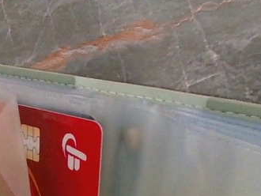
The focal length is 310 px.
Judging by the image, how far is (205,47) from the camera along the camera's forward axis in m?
0.086

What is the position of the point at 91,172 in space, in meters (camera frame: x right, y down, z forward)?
(-0.011, 0.021, 0.089)

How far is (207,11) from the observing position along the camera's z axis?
0.085m

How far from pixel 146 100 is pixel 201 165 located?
0.084 ft

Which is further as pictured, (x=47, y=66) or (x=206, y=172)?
(x=47, y=66)

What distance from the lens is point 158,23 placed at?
0.092 meters

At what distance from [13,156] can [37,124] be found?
0.057ft

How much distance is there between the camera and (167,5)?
0.090 metres

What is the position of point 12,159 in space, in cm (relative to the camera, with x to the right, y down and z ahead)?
(-4.1, 2.1, 10.7)

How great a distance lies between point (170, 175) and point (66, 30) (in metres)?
0.058

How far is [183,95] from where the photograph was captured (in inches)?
3.52

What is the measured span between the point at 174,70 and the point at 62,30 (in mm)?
42

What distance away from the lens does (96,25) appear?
10.1cm

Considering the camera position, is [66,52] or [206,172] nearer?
[206,172]

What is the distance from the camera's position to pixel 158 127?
0.093 meters

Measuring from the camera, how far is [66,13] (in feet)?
0.347
